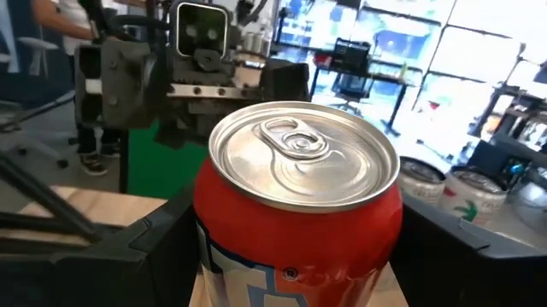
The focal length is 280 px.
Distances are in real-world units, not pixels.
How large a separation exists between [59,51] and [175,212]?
311.8cm

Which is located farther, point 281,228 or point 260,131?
point 260,131

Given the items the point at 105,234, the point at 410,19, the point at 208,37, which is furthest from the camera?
the point at 410,19

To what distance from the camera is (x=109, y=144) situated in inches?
93.23

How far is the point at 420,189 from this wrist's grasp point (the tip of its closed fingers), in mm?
208

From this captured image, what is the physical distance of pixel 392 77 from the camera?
380.3cm

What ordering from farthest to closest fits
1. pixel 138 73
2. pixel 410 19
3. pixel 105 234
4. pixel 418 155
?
pixel 410 19 → pixel 418 155 → pixel 105 234 → pixel 138 73

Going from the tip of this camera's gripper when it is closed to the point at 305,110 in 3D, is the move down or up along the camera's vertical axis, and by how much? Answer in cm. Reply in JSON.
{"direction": "up", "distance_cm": 3.3}

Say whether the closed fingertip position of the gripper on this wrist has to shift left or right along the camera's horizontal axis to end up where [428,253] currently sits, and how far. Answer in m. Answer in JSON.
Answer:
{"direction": "right", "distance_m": 0.032}

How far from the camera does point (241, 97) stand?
23.7cm

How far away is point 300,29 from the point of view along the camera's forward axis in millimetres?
3689

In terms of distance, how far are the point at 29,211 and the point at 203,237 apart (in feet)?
2.063

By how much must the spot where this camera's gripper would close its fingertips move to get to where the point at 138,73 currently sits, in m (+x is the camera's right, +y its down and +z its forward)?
(-0.099, -0.070, 0.075)

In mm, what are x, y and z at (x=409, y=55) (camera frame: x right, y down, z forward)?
(1903, -1312, 3806)

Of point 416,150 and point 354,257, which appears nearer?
point 354,257

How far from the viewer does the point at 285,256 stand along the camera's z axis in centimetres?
6.7

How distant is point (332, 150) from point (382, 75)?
4103 millimetres

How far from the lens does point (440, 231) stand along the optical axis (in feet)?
0.227

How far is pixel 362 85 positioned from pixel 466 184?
378.5cm

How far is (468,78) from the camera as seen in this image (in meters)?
3.735

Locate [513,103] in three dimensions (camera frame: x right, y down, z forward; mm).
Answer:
(2642, -516, 3003)

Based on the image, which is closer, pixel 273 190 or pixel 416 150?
pixel 273 190

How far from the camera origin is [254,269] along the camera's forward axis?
2.77 inches

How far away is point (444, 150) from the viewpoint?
11.877ft

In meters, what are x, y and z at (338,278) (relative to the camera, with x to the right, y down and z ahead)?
(0.017, 0.033, 0.070)

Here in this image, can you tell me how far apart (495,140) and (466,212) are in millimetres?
3403

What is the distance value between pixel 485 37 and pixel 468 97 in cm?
77.6
